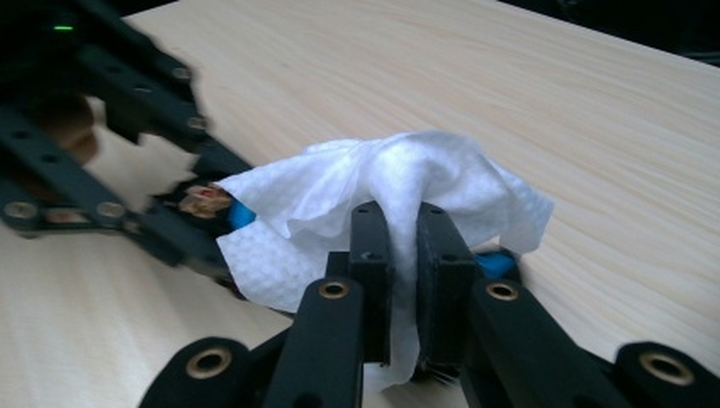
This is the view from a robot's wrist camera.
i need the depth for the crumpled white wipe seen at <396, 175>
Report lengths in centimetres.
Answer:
~9.6 centimeters.
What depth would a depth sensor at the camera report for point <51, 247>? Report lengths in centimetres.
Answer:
~20.6 centimeters.
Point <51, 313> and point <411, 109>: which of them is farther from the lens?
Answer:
Point <411, 109>.
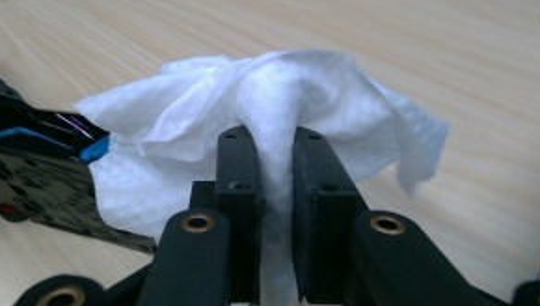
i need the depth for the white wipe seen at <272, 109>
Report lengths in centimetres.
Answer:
~9.5 centimeters.
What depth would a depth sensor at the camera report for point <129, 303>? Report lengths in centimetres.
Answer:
~6.1 centimeters.
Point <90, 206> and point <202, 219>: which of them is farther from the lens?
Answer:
Point <90, 206>.
